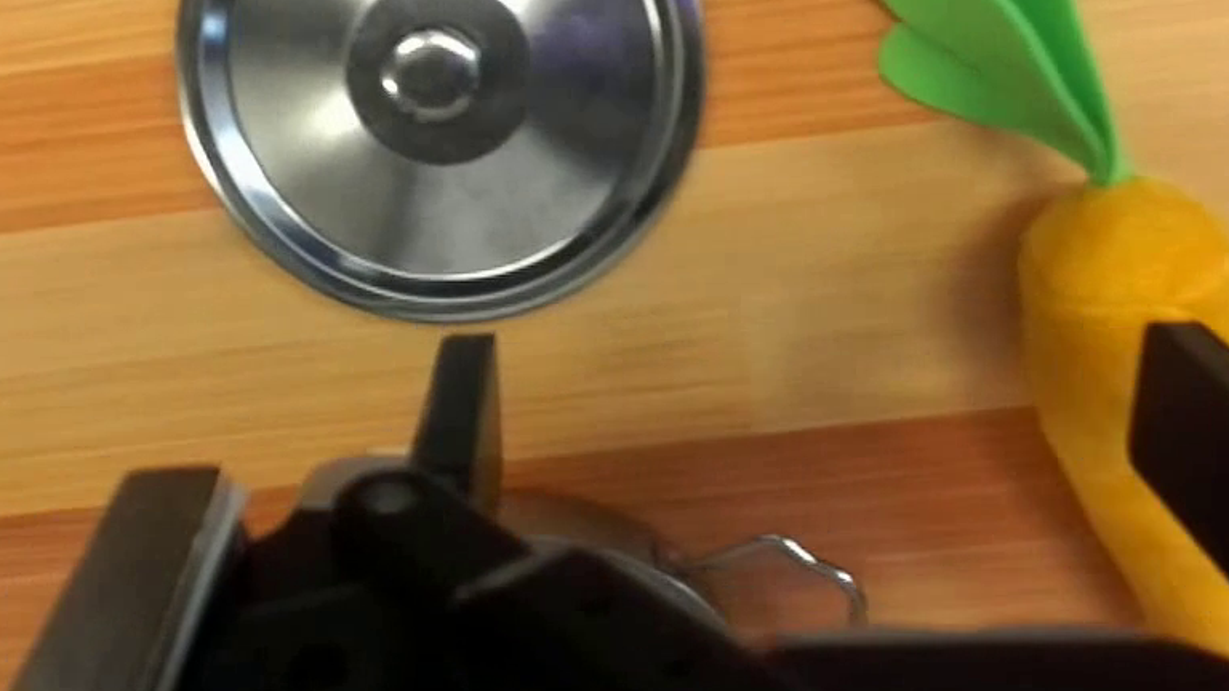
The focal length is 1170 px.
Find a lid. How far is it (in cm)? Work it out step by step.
Pixel: (440, 45)
Edge pixels: (179, 74), (701, 40)
Size in pixels = √((701 − 179)² + (74 − 40)²) = 523 px
Actual size ≈ 9.9 cm
Distance from the camera = focal length × actual size ÷ size in pixels = 1170 × 9.9 ÷ 523 = 22.1 cm
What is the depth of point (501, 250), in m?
0.23
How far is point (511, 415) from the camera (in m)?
0.24
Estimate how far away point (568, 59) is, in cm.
22.0
